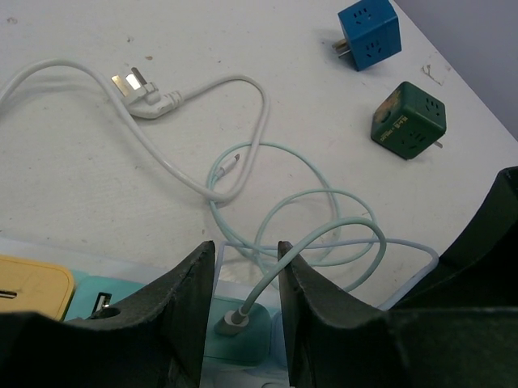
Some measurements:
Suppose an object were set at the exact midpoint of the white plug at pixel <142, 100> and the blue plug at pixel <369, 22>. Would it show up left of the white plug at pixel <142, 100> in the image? no
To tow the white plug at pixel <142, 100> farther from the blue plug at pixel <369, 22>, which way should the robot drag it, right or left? left
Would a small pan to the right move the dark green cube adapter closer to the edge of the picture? no
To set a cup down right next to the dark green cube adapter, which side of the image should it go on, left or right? right
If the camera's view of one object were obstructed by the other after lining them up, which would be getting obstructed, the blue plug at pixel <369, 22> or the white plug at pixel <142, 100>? the blue plug
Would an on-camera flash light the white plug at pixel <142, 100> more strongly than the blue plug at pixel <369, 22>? yes
